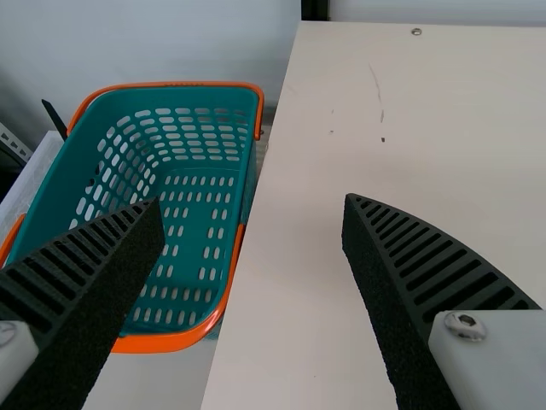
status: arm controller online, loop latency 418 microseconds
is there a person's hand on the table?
no, there isn't

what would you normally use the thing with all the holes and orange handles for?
it's normally used for carrying or holding things, like shopping.

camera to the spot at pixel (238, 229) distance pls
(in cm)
About 35.8 centimeters

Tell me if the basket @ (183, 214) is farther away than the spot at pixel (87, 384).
Yes

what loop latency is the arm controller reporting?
418 microseconds

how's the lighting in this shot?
it's fairly soft and even, with the gripper fingers looking quite dark.

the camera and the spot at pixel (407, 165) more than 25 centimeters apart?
Yes

